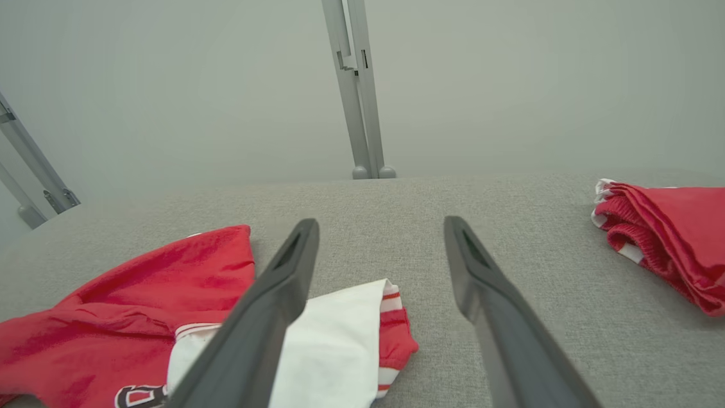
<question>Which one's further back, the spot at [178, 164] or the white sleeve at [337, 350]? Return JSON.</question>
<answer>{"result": "spot at [178, 164]"}</answer>
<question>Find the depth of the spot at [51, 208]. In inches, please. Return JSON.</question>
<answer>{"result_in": 40.5}</answer>
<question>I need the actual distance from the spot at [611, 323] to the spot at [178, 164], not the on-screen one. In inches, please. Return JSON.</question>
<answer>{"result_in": 38.6}</answer>
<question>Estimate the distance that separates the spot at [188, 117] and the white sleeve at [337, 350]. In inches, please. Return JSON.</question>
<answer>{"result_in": 31.3}</answer>
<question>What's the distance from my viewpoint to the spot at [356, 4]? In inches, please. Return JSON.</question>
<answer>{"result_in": 22.9}</answer>
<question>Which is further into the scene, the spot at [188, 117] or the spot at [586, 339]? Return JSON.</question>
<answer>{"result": "spot at [188, 117]"}</answer>
